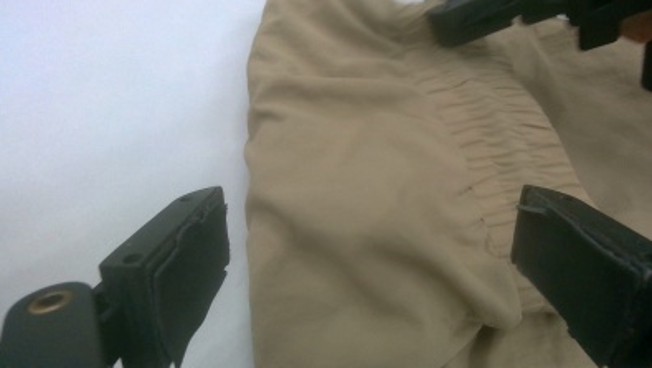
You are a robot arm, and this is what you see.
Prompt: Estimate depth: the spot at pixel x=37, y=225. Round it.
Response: 16 cm

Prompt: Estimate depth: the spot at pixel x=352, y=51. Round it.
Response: 21 cm

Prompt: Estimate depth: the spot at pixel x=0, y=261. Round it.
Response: 15 cm

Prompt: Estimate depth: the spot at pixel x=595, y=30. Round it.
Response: 17 cm

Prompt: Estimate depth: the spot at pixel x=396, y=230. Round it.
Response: 14 cm

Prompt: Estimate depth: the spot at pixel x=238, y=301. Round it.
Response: 16 cm

